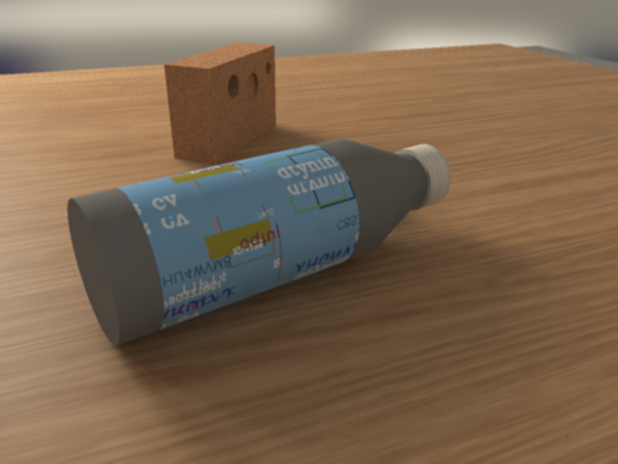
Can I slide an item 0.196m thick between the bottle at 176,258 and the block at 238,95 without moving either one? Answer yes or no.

No.

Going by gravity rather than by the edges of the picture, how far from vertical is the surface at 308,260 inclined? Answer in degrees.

16

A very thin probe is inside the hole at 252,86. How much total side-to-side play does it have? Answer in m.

0.018

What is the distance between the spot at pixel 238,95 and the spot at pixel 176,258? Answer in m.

0.211

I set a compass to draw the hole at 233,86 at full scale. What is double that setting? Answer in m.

0.015

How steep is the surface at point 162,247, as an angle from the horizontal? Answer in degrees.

57

